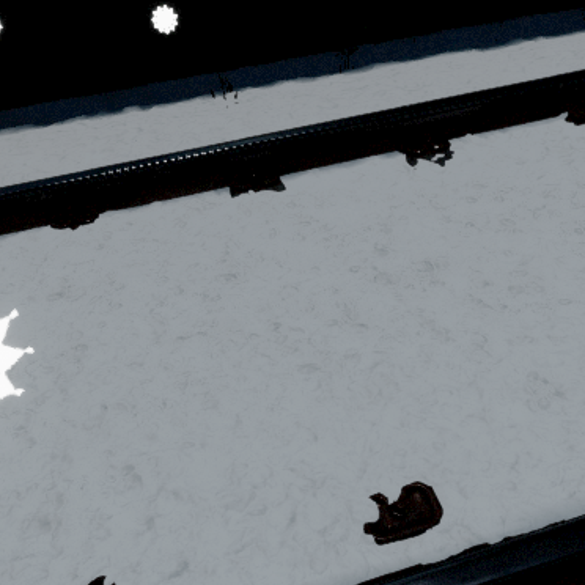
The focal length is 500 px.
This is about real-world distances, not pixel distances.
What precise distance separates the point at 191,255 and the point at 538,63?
2.74 metres

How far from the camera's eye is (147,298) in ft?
6.80

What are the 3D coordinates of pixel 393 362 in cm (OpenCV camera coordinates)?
(35, 25, 176)

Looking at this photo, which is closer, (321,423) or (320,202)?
(321,423)

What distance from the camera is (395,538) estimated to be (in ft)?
4.29

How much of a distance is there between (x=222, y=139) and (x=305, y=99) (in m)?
0.70

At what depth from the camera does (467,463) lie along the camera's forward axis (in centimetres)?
145

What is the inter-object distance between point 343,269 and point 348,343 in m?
0.39

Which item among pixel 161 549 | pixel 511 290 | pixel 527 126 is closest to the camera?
pixel 161 549

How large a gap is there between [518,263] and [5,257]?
88.2 inches

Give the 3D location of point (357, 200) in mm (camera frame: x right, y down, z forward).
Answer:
(312, -441, 2482)

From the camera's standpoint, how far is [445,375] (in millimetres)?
1701

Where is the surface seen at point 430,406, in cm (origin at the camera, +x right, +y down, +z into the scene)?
(44, 37, 161)

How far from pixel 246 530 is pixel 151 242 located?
1406 mm

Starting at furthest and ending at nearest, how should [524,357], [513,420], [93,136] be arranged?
1. [93,136]
2. [524,357]
3. [513,420]

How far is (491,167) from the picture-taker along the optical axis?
2615 mm

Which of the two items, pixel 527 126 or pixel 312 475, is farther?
pixel 527 126

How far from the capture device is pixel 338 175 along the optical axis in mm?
2627

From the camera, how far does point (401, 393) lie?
5.43 feet

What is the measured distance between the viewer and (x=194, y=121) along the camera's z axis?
3180mm

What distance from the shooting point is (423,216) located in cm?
234

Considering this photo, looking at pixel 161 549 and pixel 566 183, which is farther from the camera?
pixel 566 183

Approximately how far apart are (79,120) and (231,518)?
3.08 meters
